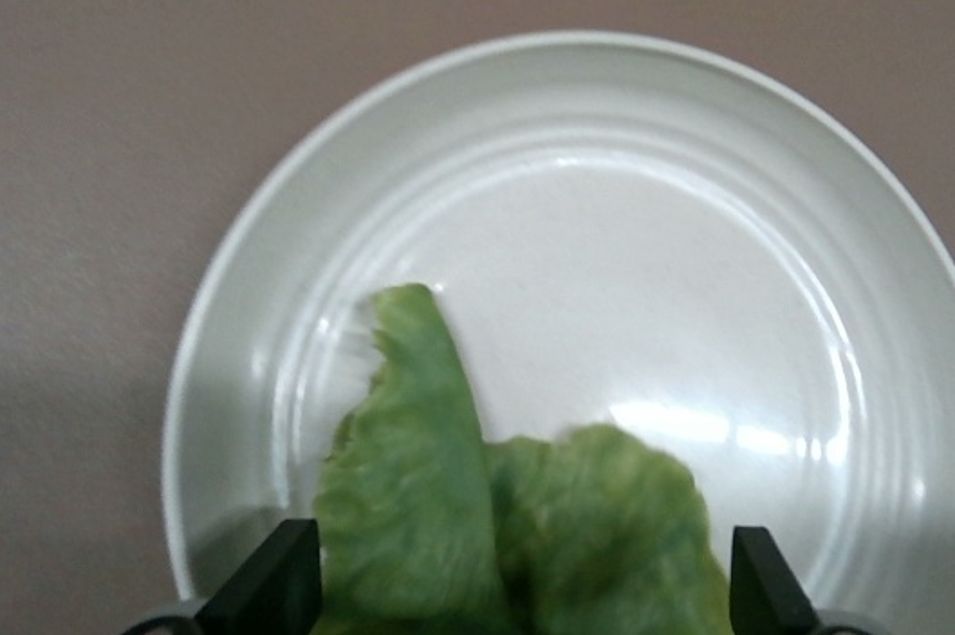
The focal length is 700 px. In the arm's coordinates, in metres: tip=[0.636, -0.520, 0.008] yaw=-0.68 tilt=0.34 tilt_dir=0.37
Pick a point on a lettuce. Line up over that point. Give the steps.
Lettuce: at (529, 558)
Spot straight below the gripper: (526, 558)
Offset right in the picture ≈ 0.001 m
Offset up in the picture ≈ 0.000 m
Picture right, in the arm's axes = (cos(yaw), sin(yaw)) = (cos(-0.68), sin(-0.68)) = (0.778, -0.629)
Picture up, in the arm's axes = (-sin(yaw), cos(yaw)) = (0.629, 0.778)
Move = offset right · picture right + offset up · picture up = 0.001 · (0.778, -0.629) + 0.000 · (0.629, 0.778) = (0.001, -0.001) m
Goal = tip + move = (0.636, -0.520) + (0.001, -0.001) = (0.637, -0.521) m
Distance to move = √(0.001² + (-0.001)²) = 0.001 m
Lined up before moving (within 0.02 m)? 0.001 < 0.02, so yes
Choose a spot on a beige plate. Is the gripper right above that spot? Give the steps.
Beige plate: at (710, 269)
Spot straight below the gripper: (526, 558)
Offset right in the picture ≈ 0.052 m
Offset up in the picture ≈ 0.072 m
Picture right, in the arm's axes = (cos(yaw), sin(yaw)) = (cos(-0.68), sin(-0.68)) = (0.778, -0.629)
Picture up, in the arm's axes = (-sin(yaw), cos(yaw)) = (0.629, 0.778)
Move = offset right · picture right + offset up · picture up = 0.052 · (0.778, -0.629) + 0.072 · (0.629, 0.778) = (0.086, 0.023) m
Goal = tip + move = (0.636, -0.520) + (0.086, 0.023) = (0.722, -0.497) m
Distance to move = √(0.086² + 0.023²) = 0.089 m
Lined up (within 0.02 m)? 0.089 ≥ 0.02, so no
